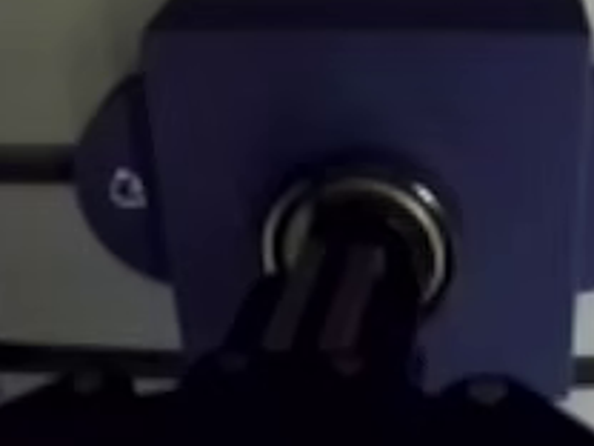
(1) In three-dimensional space, how far apart are point (484, 235) and point (558, 107)?
Solution: It's about 27 millimeters.
(2) How far do you reckon point (461, 218) is from point (584, 164)?
Solution: About 23 millimeters.
(3) Which is farther from the spot the photo was taken from, point (484, 235) or point (38, 201)?
Solution: Point (38, 201), I'd say.
(4) What depth would a depth sensor at the camera report for point (398, 255)?
Solution: Roughly 176 millimeters from the viewpoint.
(5) Can you tell how far point (584, 164) is from the camera?
Solution: 180 millimeters from the camera.
